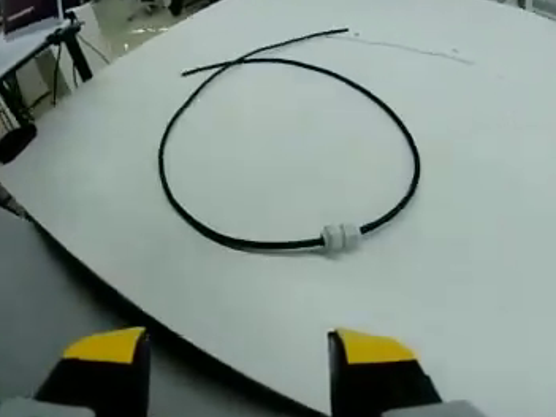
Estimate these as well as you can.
Of the spot at pixel x=380, y=286 and the spot at pixel x=190, y=145, the more remote from the camera is the spot at pixel x=190, y=145.
Taking depth into account, the spot at pixel x=360, y=206 and the spot at pixel x=341, y=76 are 19.3 cm apart.
The spot at pixel x=254, y=100 and the spot at pixel x=458, y=336 are 33.1 cm apart.
The distance from the camera to the spot at pixel x=254, y=100 comes out to 38.9 cm.
From the look of it, the spot at pixel x=360, y=206 is 27.2 cm from the camera.
The spot at pixel x=341, y=76 is at a depth of 38.2 cm.
The real-world distance between the spot at pixel x=380, y=286 and the spot at pixel x=445, y=240 is approximately 6.5 cm.
Along the camera's viewing axis, the spot at pixel x=445, y=240 is 23.8 cm out.
